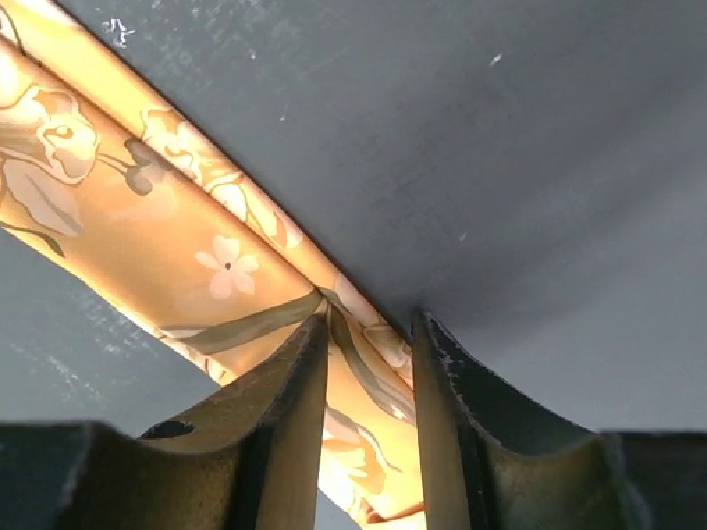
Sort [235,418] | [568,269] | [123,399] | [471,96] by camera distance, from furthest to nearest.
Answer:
[123,399] > [568,269] > [471,96] > [235,418]

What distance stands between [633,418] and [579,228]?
0.230ft

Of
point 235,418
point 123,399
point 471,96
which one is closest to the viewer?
point 235,418

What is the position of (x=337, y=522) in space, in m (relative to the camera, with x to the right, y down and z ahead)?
(-0.005, 0.091, 0.195)

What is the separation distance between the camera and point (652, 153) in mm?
120

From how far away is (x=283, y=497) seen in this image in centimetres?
7.4

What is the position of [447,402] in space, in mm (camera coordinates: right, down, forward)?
(15, 22, 86)

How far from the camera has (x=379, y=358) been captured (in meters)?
0.152

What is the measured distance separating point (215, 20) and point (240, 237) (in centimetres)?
5.0

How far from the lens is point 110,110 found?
122mm

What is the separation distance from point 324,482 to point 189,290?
0.077 m

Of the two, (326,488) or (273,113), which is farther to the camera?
(326,488)

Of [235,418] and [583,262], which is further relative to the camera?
[583,262]

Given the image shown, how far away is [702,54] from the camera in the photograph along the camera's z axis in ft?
0.355

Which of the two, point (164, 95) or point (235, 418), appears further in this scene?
point (164, 95)

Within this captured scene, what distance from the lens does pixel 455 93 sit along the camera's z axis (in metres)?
0.116

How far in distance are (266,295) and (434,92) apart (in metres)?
0.066

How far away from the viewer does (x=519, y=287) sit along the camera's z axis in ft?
0.458

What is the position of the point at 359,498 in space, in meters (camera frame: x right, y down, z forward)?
(0.002, 0.075, 0.177)

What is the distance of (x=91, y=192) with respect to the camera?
0.130 m

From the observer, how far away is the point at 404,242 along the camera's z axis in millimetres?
135
